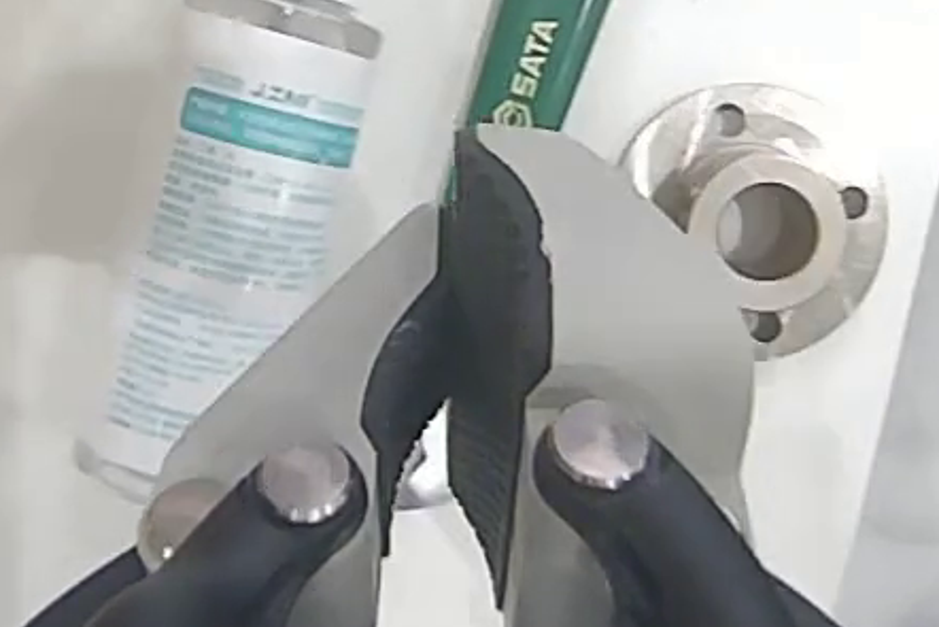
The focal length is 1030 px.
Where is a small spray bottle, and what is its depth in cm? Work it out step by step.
Pixel: (234, 253)
Edge pixels: (176, 104), (354, 146)
Span in the image = √((354 - 176)² + (146 - 104)²) = 183 px
Physical span ≈ 3.2 cm
Depth = focal length × physical span / span in the image = 1030 × 3.2 / 183 = 18.0 cm
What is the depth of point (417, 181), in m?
0.214
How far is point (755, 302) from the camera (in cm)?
18.9
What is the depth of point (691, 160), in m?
0.204
